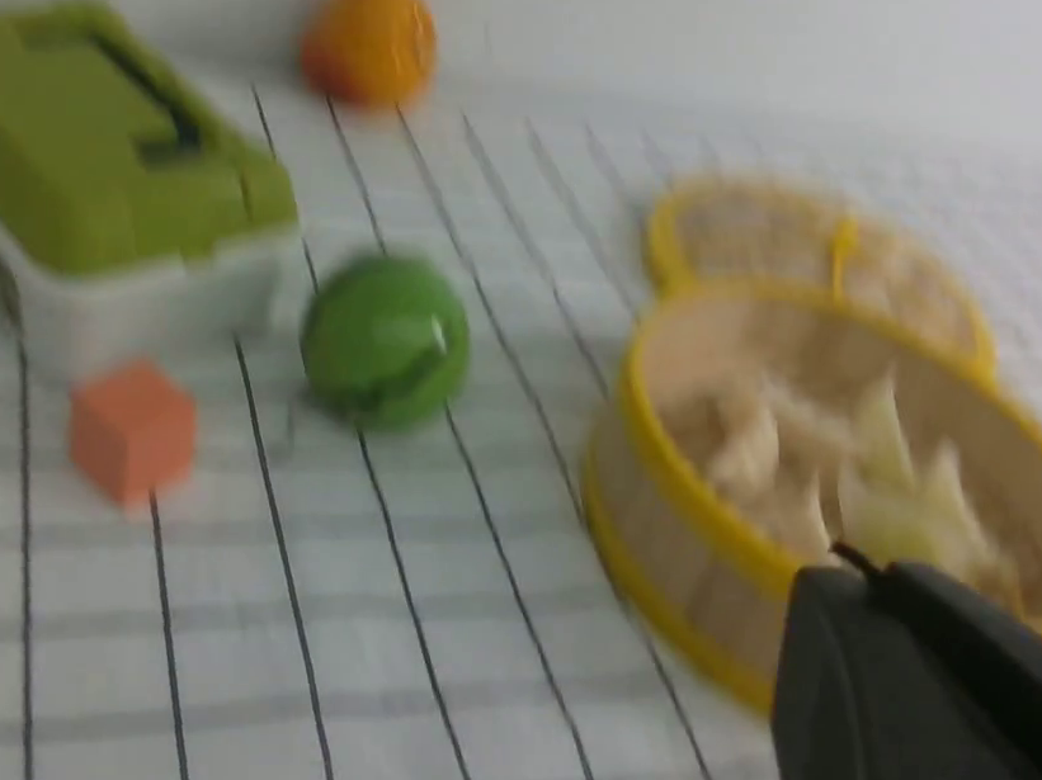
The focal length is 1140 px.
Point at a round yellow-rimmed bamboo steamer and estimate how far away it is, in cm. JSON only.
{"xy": [769, 230], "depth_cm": 70.3}
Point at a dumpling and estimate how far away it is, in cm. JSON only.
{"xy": [882, 442], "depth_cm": 50.7}
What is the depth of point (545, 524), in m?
0.492
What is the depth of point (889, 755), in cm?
8.6
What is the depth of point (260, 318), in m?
0.537
